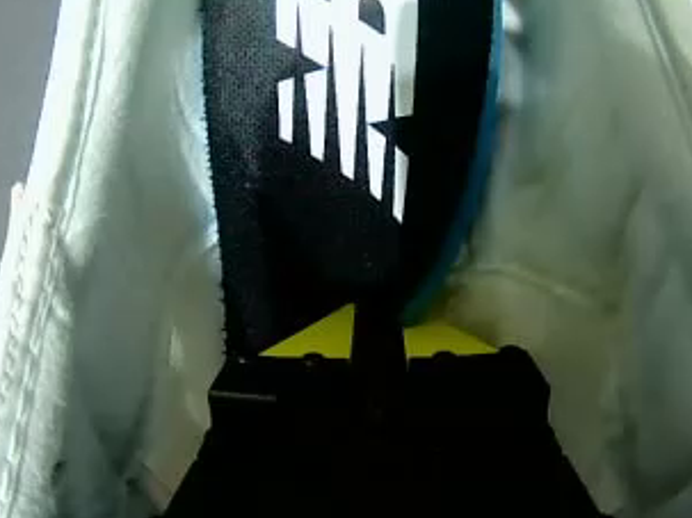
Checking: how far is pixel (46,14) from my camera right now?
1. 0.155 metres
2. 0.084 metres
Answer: 1
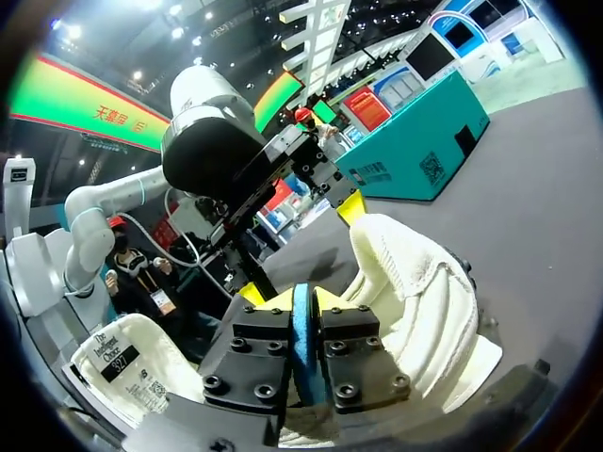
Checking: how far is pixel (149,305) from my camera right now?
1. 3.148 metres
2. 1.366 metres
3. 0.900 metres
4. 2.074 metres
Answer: 3
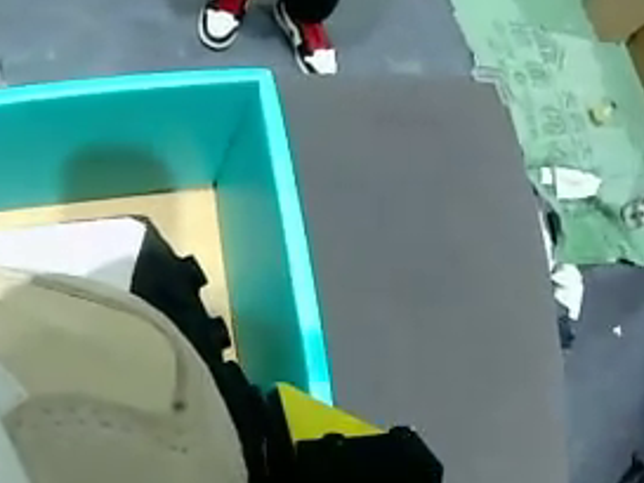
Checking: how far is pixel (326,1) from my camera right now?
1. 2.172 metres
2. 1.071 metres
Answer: 2
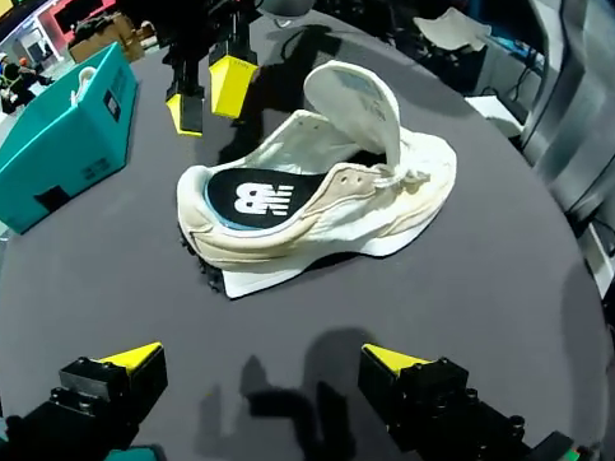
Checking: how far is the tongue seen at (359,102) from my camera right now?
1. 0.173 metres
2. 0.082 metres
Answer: 1
